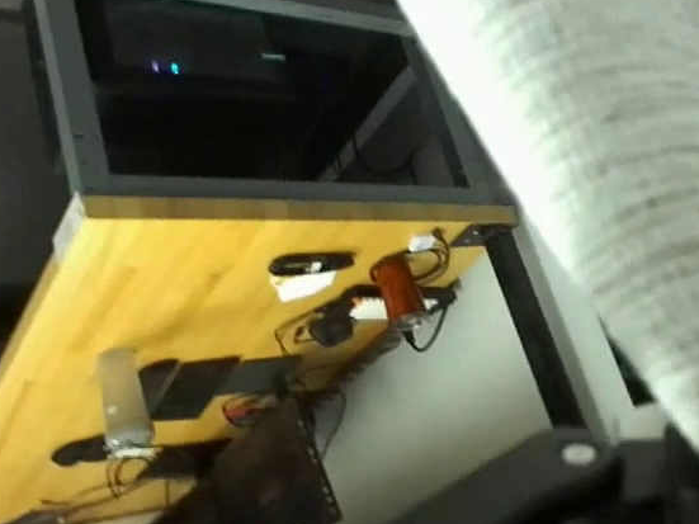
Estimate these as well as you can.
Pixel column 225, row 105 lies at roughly 6.2 feet from the camera.
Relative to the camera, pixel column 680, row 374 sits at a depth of 0.4 feet.
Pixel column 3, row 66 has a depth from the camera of 6.5 feet.
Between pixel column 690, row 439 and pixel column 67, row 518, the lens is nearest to pixel column 690, row 439.
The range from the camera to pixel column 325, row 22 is 6.4 feet.
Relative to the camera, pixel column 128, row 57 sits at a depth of 5.9 feet.
